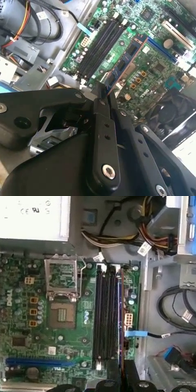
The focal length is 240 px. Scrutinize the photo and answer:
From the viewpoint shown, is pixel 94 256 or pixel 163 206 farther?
pixel 94 256

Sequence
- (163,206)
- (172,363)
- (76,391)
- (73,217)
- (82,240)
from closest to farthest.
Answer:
(76,391) < (163,206) < (73,217) < (172,363) < (82,240)

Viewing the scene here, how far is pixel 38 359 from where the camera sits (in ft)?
1.26

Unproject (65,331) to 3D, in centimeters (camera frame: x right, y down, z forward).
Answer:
(-5.0, 6.0, 38.1)

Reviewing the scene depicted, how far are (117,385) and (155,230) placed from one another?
0.26 meters

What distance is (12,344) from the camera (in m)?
0.38

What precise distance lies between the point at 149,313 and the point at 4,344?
23.9 centimetres

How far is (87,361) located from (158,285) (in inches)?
6.66

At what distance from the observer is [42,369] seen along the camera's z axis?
0.39 meters

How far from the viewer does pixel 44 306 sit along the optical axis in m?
0.38

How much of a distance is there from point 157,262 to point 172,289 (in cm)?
8.9

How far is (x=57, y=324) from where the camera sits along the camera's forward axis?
37.9cm

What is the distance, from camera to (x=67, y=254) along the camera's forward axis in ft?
1.12

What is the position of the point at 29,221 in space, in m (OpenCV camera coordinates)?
(-0.066, -0.070, 0.230)

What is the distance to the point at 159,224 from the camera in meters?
0.29

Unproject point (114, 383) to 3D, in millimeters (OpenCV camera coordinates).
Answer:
(8, 45, 118)

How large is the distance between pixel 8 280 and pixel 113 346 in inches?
7.64

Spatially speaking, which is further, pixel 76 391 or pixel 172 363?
pixel 172 363

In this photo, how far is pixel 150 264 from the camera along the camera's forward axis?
0.35m

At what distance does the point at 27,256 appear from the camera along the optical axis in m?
0.38

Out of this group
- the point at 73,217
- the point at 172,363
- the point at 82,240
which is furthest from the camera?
the point at 82,240

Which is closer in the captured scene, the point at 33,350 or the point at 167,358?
the point at 167,358

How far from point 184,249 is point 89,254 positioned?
7.22 inches
